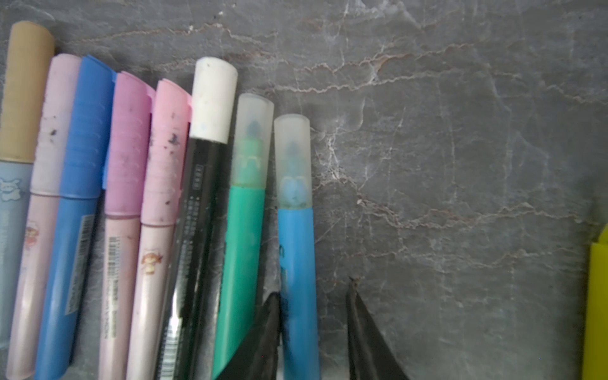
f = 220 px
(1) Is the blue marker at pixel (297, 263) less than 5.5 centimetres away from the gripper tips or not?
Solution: Yes
